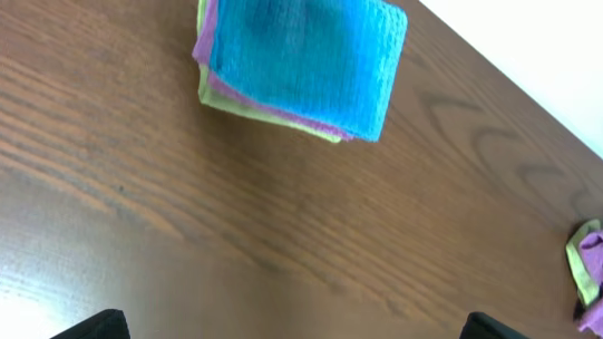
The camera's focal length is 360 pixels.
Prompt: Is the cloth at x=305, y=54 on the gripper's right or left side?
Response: Right.

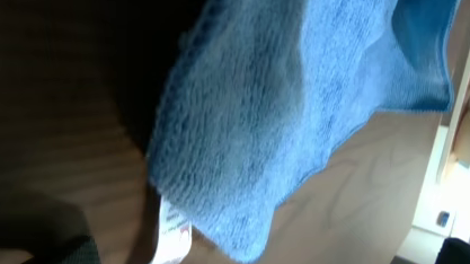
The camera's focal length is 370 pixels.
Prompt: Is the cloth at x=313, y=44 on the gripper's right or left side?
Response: Right.

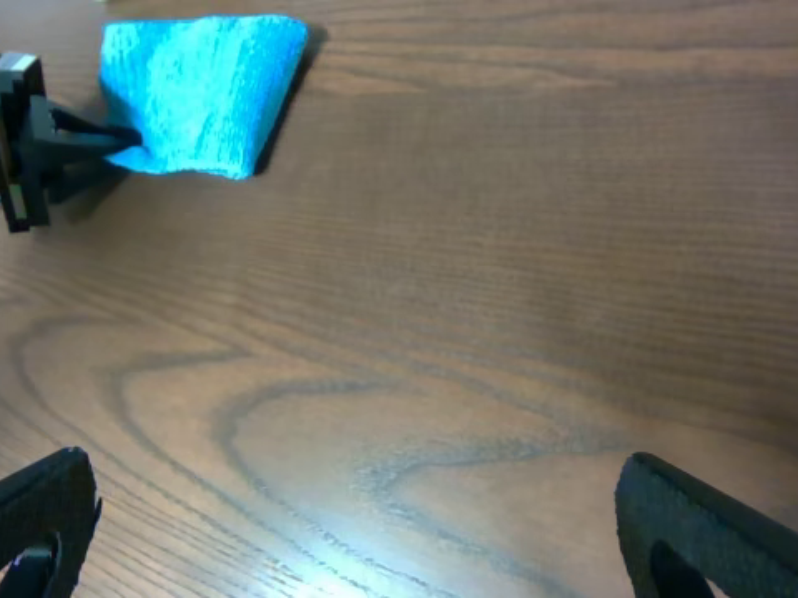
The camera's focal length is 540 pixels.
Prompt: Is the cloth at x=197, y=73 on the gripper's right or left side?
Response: Left.

